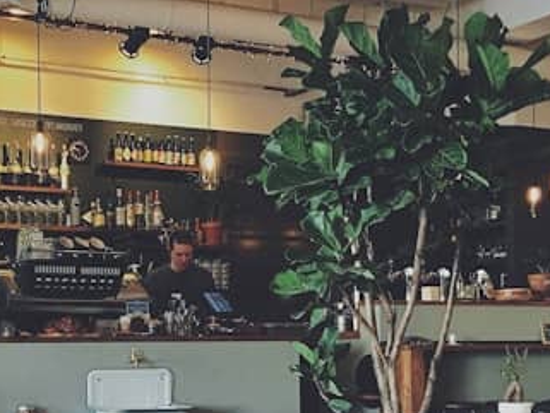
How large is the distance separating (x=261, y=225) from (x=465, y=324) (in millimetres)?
2364

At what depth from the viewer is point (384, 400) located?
4833 mm

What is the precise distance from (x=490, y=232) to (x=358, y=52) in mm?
6767

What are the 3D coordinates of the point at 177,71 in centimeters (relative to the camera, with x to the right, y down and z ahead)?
(-81, -111, 975)

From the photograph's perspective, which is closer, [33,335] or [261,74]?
[33,335]

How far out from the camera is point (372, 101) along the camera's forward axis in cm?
459

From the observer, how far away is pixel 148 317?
6.88m

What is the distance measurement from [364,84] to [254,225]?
528cm

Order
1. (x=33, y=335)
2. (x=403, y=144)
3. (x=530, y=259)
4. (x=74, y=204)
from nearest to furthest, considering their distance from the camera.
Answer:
(x=403, y=144)
(x=33, y=335)
(x=74, y=204)
(x=530, y=259)

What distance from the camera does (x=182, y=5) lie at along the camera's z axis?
837cm

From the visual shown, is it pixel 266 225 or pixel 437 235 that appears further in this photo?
pixel 266 225

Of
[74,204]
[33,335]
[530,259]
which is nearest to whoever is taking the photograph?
[33,335]

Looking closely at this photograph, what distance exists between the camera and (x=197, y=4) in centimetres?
849

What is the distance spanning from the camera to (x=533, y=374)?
800 centimetres

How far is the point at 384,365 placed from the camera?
15.9ft

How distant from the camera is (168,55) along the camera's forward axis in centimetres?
972

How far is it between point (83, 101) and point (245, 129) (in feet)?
4.93

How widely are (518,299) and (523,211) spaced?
269 centimetres

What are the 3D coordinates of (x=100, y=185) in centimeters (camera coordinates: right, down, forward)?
(-138, -16, 921)

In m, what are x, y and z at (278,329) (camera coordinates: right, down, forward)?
(0.02, 0.78, 7.36)

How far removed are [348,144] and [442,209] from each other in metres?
0.54

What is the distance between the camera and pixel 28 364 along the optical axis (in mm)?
6307

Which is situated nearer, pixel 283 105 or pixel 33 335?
pixel 33 335
